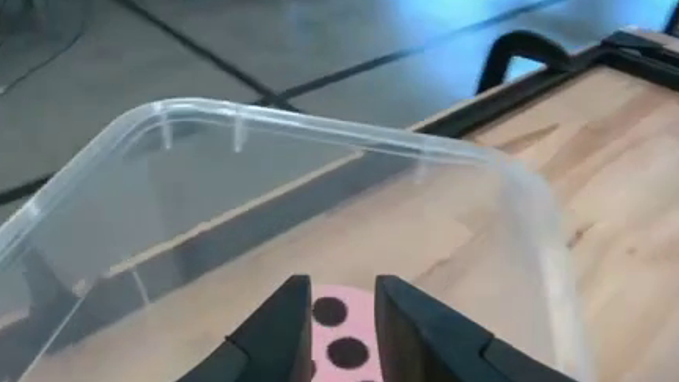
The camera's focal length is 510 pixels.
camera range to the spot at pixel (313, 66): 8.9 ft
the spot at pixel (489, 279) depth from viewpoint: 1.2 ft
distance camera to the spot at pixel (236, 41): 9.6 ft
